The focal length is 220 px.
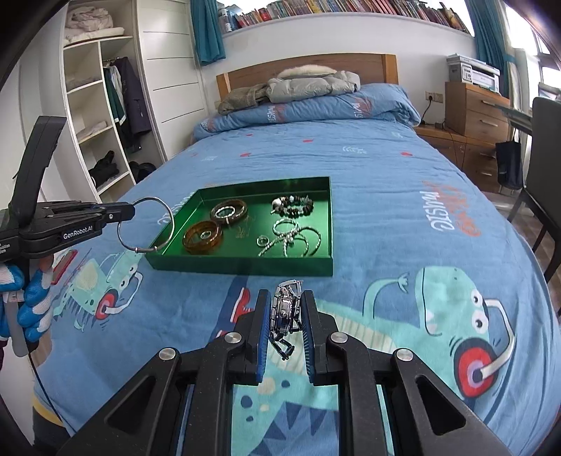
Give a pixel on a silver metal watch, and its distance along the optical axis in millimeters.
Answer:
(286, 312), 109 millimeters

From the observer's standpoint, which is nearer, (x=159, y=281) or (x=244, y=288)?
(x=244, y=288)

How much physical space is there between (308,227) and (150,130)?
5.548 feet

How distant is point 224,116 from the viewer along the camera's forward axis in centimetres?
132.4

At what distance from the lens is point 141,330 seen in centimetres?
23.9

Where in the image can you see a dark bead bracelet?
(293, 206)

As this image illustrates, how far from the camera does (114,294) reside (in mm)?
300

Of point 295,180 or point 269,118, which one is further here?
point 269,118

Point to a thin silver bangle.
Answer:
(146, 225)

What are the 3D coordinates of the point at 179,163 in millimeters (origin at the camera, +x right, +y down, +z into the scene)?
(-506, -362, 900)

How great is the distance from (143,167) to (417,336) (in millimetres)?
1926

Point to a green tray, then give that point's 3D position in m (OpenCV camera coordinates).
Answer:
(245, 265), at (-0.051, 0.033, 0.275)

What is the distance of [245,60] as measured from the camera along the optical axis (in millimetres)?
1428

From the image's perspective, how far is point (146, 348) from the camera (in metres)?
0.22

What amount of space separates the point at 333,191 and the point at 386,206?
118 millimetres

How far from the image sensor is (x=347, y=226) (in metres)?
0.34

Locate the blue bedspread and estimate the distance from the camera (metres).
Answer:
(386, 218), 0.338 metres

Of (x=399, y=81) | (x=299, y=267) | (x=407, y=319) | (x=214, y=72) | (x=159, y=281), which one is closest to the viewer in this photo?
(x=407, y=319)

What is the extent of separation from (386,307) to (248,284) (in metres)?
0.17

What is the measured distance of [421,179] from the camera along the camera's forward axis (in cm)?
44.0

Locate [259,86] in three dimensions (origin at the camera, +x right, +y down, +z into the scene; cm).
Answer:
(-18.7, -109.5, 126.4)

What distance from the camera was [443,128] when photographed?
3.947 feet
